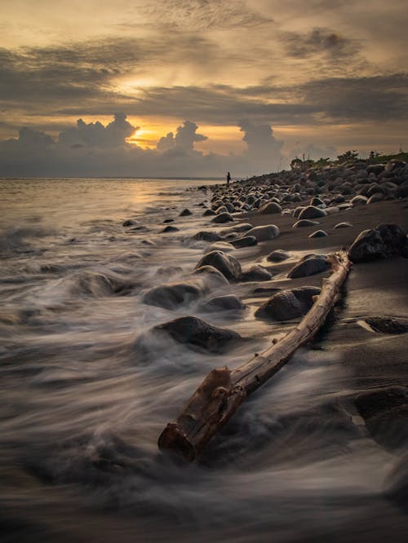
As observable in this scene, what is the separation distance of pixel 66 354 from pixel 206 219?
38.6ft

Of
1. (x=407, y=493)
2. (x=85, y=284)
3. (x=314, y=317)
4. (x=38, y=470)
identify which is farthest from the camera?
(x=85, y=284)

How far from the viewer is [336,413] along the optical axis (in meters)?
2.19

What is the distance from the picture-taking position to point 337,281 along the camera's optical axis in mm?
4199

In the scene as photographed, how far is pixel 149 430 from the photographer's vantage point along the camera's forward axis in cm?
236

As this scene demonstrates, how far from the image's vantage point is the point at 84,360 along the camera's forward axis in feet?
11.7

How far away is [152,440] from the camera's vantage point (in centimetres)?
223

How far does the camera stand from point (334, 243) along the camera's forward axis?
7.02m

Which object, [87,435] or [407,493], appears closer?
[407,493]

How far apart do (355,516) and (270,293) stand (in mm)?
3386

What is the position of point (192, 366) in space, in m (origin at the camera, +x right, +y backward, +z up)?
(-0.08, -3.21, -0.72)

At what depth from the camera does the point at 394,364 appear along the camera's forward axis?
257cm

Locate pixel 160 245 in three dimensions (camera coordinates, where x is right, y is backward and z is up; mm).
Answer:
(-1071, -10414, 631)

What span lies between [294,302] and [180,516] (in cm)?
254

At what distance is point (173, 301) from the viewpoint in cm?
486

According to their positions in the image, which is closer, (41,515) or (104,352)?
(41,515)

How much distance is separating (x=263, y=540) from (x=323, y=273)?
392 centimetres

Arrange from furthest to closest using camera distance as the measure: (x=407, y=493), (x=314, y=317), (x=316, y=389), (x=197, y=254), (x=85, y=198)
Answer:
(x=85, y=198), (x=197, y=254), (x=314, y=317), (x=316, y=389), (x=407, y=493)

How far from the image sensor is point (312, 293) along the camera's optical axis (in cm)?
402

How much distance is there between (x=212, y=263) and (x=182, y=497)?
4.32 metres

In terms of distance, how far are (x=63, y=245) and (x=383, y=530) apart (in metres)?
10.5

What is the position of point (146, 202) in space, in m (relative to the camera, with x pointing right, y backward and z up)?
(-3.79, -27.95, 4.54)

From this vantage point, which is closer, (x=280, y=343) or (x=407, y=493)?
(x=407, y=493)
